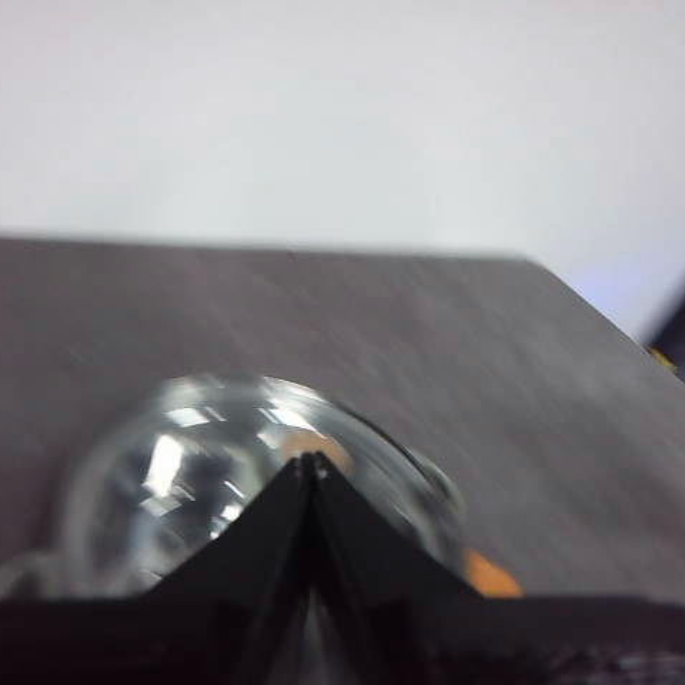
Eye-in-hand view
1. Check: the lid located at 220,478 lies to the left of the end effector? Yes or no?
Yes.
